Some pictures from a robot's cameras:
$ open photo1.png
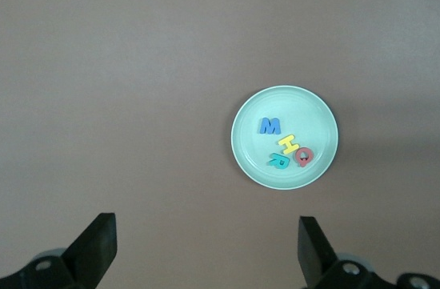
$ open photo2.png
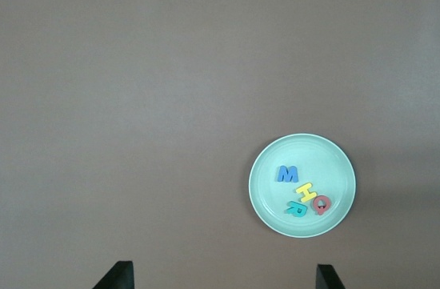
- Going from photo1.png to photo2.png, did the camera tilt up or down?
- up
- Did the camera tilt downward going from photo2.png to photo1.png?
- yes
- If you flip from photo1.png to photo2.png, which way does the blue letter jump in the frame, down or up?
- down
